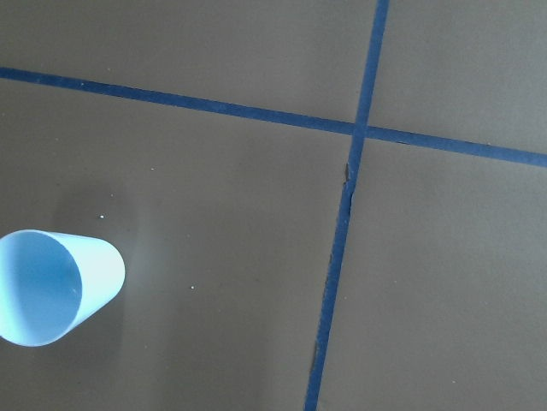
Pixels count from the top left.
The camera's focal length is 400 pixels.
Give me the depth of the spot at x=103, y=362. Give it in centimeters. Digits only.
34.3
depth from camera for the spot at x=287, y=98
Give it in centimeters. Digits only.
33.6
How far off is the spot at x=287, y=98 from the spot at x=14, y=23? Give it in centimeters. Digits only.
25.8
Please report the distance between the lens and the spot at x=438, y=219. Give it in centimeters. Digits only.
32.5
Could you work out the distance between the spot at x=141, y=276 and the spot at x=103, y=362? Give it in centimeters. Digits only.
8.1
In this picture, how far from the camera is the spot at x=14, y=23? Give it in centimeters. Digits only.
35.6
depth of the spot at x=301, y=208
Give it in centimeters. Digits only.
33.3
Depth estimate for the spot at x=141, y=276, please. Give it in centimeters. Digits only.
34.2
